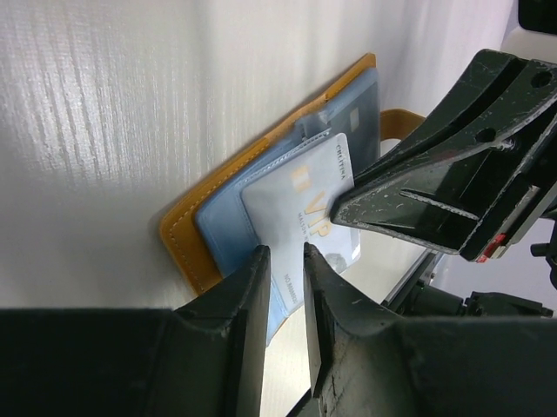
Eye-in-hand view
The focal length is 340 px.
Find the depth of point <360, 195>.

162 mm.

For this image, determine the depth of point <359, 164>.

200 mm.

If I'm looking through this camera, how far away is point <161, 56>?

96 mm.

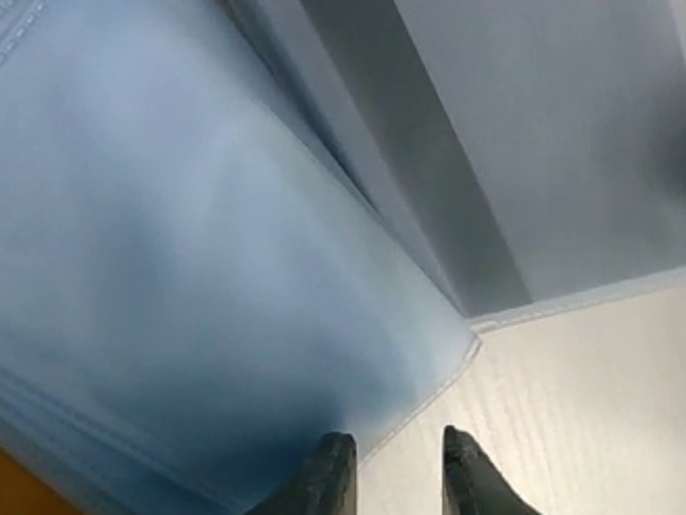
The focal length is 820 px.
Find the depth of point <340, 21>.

128 mm.

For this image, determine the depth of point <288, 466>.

140 mm.

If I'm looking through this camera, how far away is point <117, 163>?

115 mm.

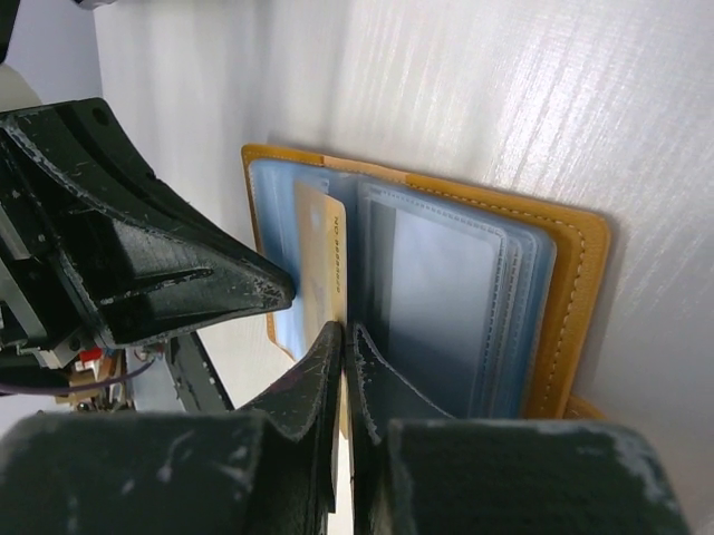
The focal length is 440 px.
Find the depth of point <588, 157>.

86 mm.

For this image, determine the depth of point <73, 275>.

173 mm.

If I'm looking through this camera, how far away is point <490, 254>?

101 mm.

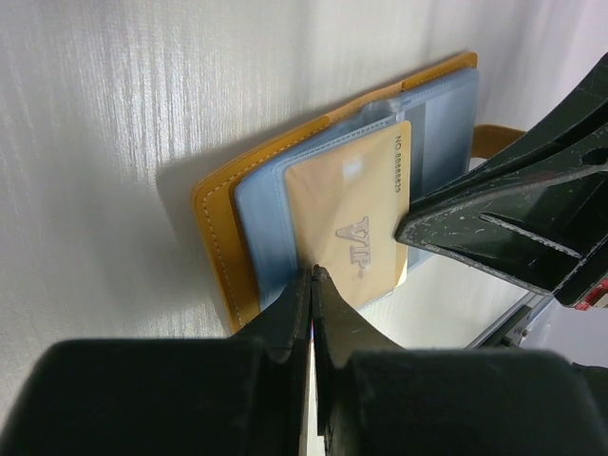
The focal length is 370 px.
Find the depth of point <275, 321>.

89 mm.

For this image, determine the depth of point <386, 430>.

29 mm.

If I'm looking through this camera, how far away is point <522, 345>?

546 mm.

